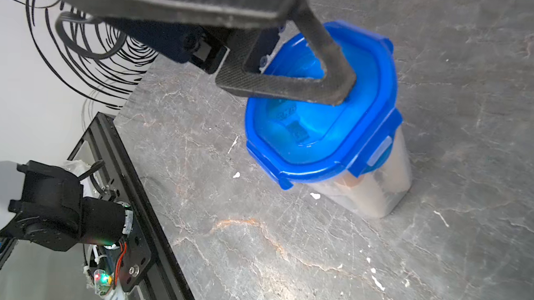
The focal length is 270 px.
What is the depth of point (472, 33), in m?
0.25
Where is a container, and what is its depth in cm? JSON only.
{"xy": [336, 149], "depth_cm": 12.8}
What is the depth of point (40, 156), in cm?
59.8
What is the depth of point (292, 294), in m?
0.27
